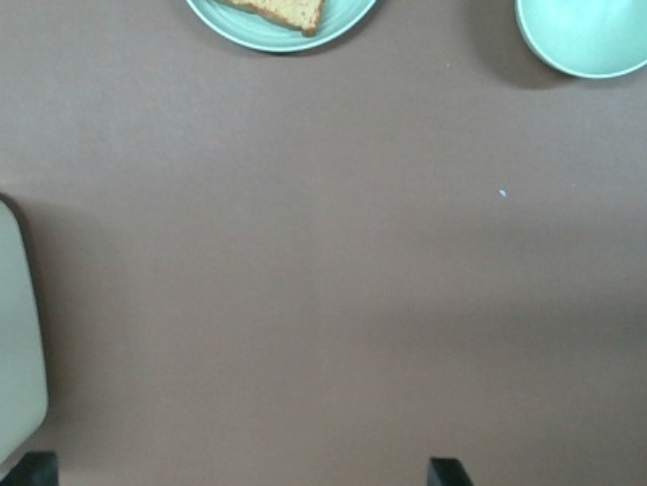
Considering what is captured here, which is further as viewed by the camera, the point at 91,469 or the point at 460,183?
the point at 91,469

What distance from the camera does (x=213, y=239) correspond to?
1.945ft

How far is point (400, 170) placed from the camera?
0.585 meters

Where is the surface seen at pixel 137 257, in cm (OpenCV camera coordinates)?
(-18.0, 1.4, 59.5)

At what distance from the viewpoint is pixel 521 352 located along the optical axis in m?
0.608

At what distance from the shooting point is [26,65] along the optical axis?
57.0 cm

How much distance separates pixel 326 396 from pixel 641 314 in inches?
12.08

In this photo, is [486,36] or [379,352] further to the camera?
[379,352]

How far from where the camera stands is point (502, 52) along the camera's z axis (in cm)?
57.1

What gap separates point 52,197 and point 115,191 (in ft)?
0.206

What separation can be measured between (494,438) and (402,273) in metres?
0.189

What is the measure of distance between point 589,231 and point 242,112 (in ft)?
1.112

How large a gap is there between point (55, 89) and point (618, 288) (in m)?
0.559

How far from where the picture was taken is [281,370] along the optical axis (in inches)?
24.04

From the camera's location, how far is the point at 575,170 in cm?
58.5

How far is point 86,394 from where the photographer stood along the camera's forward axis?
0.614 meters

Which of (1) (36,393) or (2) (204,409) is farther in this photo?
(2) (204,409)

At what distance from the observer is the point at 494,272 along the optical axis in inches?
23.52

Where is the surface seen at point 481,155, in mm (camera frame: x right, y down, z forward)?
(143, -79, 583)

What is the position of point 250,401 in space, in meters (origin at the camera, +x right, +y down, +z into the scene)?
(-0.073, 0.157, 0.615)

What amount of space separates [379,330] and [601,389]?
220 mm
